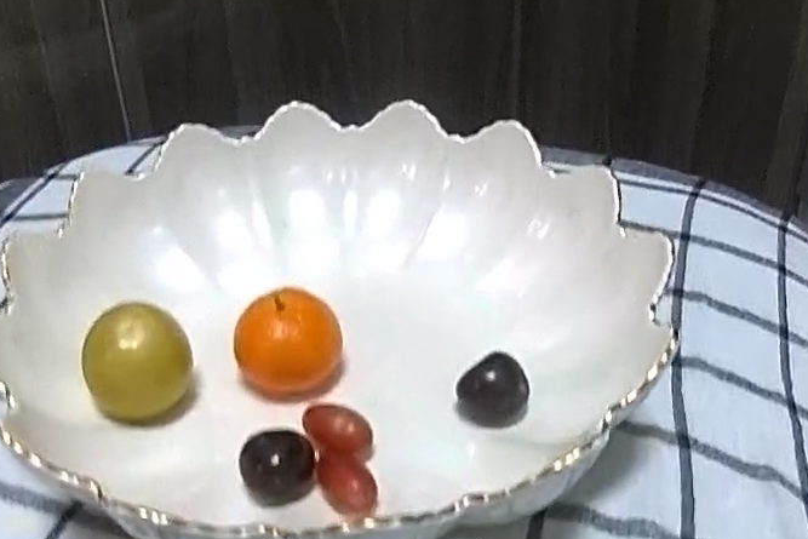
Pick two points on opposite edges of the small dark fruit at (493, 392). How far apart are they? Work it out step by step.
Actual size ≈ 2.9 cm
Opposite edges: (493, 353), (493, 426)
Size in pixels = 426 - 353 = 73 px
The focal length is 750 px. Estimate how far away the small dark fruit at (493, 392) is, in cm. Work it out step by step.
Distance = focal length × actual size / size in pixels = 750 × 2.9 / 73 = 29.8 cm
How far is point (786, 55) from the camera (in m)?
0.478
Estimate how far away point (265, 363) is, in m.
0.303
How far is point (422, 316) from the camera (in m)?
0.356
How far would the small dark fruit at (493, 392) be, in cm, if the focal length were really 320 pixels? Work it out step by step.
Distance = focal length × actual size / size in pixels = 320 × 2.9 / 73 = 12.7 cm
